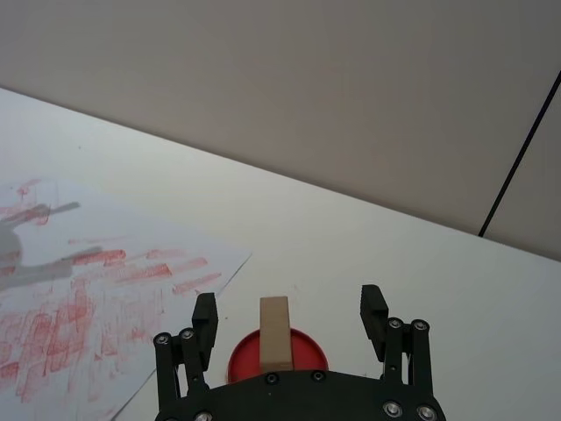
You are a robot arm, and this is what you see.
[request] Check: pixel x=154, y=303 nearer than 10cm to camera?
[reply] no
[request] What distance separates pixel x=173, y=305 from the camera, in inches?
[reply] 10.4in
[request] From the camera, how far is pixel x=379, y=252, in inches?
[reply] 13.3in
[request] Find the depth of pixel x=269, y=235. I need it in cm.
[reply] 34.2cm
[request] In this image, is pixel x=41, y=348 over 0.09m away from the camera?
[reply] yes
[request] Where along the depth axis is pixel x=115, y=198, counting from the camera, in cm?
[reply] 36.9cm
